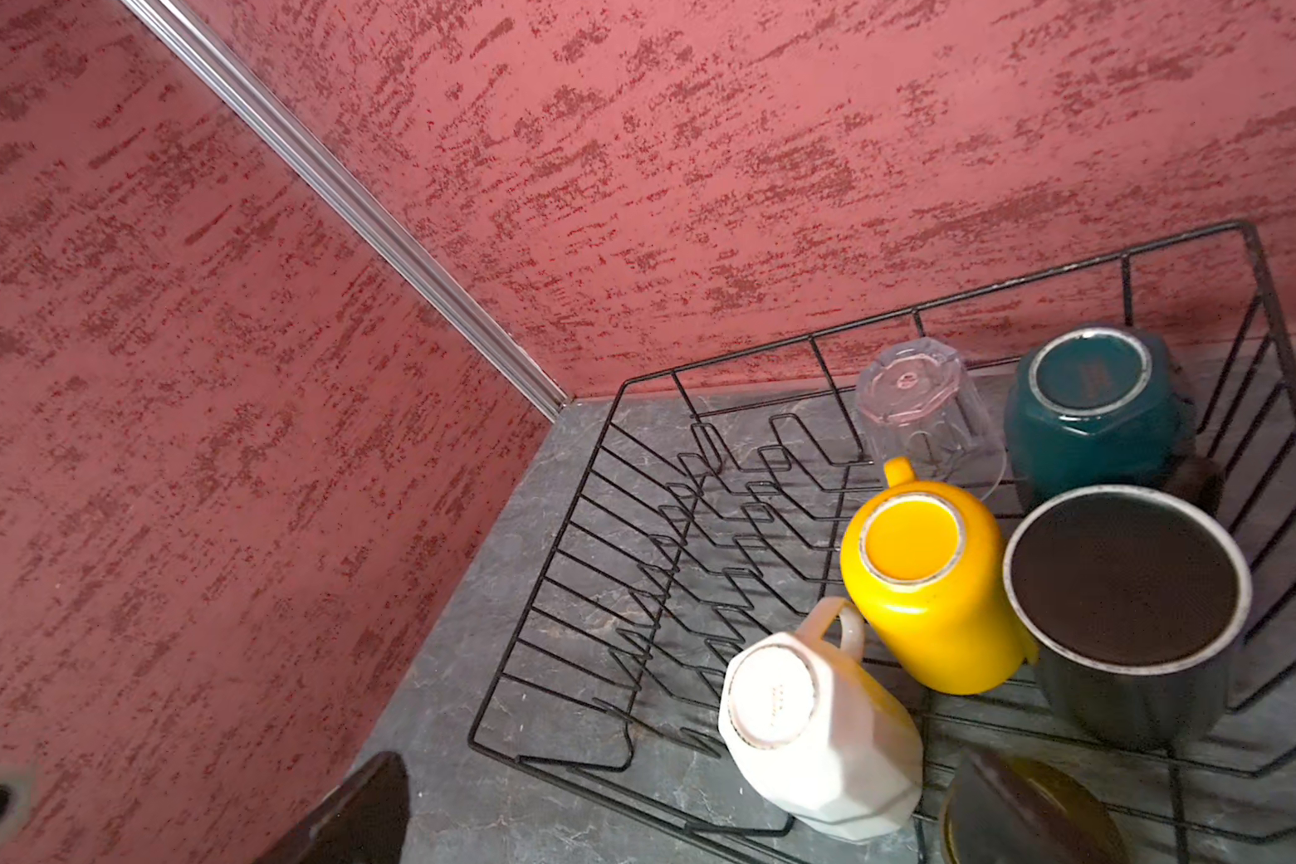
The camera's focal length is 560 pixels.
### Given that the white mug near x=823, y=736 won't move, must the dark mug near x=1127, y=577 go left or right to reach it?
left

### In the camera view, which way is the yellow mug near x=922, y=543 from the dish rack near x=1276, y=826: left or right?
left

### In the robot's view, is the yellow mug near x=922, y=543 narrower than 10 centimetres? Reply YES or NO.
YES

### For reaching the dark mug near x=1127, y=577, does the dish rack near x=1276, y=826 go up or down in the picture?
up

